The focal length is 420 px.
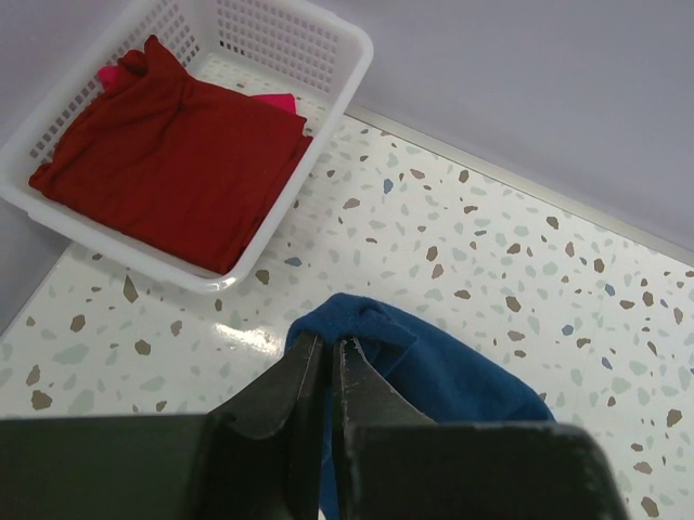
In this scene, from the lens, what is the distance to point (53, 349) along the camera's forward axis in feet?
1.451

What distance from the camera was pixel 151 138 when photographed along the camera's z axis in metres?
0.472

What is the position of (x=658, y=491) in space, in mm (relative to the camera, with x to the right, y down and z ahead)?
(329, 246, 452)

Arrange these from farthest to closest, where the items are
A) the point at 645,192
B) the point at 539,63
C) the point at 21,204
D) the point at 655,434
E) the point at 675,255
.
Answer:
the point at 675,255 → the point at 645,192 → the point at 655,434 → the point at 539,63 → the point at 21,204

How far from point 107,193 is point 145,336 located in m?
0.157

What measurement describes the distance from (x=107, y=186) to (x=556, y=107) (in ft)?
1.612

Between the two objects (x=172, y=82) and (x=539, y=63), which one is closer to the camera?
(x=539, y=63)

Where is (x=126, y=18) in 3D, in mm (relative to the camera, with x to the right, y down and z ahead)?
(-248, -267, 456)

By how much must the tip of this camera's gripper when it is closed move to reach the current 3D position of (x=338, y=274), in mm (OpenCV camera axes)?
(-10, -11, 348)

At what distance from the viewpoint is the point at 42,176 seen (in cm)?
41.2

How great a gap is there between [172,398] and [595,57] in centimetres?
53.9

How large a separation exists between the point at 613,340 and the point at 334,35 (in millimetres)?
488

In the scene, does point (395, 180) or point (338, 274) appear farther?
point (395, 180)

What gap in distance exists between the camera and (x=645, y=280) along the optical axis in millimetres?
529

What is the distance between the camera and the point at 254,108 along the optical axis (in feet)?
1.680

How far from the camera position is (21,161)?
0.403 m

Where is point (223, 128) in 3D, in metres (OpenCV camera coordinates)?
(-0.153, -0.159, 0.496)

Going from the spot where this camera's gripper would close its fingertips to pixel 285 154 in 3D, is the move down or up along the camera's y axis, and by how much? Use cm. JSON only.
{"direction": "up", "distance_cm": 15.2}

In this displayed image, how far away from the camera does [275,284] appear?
1.594 feet

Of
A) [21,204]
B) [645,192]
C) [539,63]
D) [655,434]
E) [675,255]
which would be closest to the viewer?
[21,204]

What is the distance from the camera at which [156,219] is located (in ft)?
1.464

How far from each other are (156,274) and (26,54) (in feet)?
0.777

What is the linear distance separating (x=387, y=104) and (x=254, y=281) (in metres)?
0.294

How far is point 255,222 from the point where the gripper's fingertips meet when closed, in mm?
322

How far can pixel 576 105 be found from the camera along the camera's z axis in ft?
1.478

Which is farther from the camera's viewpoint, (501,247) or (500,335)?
(501,247)

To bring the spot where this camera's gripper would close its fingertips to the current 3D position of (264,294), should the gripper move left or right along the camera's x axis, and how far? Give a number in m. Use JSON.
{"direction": "left", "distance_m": 0.094}
